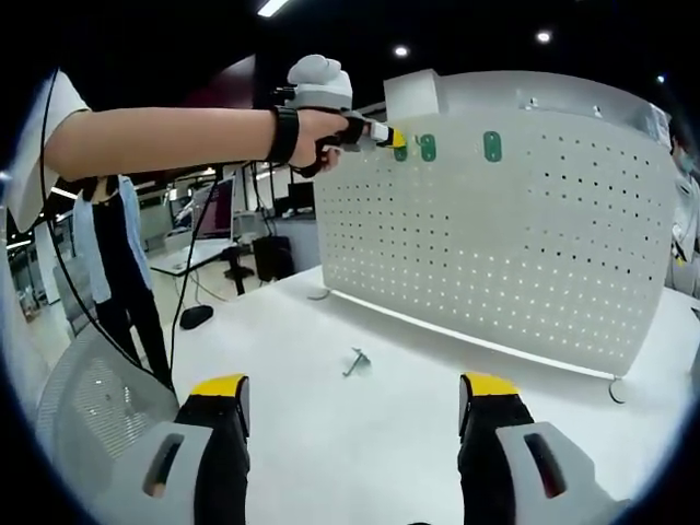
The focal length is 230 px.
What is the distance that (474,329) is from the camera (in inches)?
13.56

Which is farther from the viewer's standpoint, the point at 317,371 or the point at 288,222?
the point at 288,222

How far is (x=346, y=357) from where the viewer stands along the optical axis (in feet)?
1.160

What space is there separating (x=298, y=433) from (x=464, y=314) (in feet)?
1.013

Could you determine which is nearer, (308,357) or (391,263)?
(308,357)

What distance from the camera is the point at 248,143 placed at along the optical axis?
0.168 metres

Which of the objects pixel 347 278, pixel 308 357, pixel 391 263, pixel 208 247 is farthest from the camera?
pixel 208 247

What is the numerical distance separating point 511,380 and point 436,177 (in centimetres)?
32.5

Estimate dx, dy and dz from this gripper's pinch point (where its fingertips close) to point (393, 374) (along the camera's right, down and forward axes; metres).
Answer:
(0.046, 0.095, 0.181)

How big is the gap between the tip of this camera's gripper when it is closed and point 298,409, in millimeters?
195

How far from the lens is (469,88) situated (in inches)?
72.11

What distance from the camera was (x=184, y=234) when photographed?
317.9 centimetres

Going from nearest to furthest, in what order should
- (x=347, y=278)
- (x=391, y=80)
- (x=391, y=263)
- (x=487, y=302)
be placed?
(x=487, y=302), (x=391, y=263), (x=347, y=278), (x=391, y=80)

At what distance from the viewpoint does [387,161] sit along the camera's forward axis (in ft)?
1.200

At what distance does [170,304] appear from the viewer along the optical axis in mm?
2142

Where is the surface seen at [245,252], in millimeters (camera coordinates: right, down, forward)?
(-2216, -385, 4389)

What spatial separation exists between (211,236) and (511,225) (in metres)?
0.929

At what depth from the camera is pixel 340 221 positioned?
19.41 inches

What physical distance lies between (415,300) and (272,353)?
0.274m

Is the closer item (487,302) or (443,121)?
(443,121)

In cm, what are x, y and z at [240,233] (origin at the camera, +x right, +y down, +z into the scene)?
(-262.8, -86.6, 487.1)

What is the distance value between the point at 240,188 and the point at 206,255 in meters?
6.009

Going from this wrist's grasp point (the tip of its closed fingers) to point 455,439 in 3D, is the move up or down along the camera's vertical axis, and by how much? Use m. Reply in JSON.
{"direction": "down", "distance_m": 0.134}

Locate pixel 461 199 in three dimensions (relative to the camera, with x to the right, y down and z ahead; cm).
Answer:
(15.8, -10.5, 30.3)

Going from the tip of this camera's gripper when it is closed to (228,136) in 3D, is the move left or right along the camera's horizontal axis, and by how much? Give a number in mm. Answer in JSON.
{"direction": "left", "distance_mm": 119}

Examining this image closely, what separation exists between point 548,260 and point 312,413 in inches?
14.67

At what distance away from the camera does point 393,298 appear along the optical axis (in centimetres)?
45.4
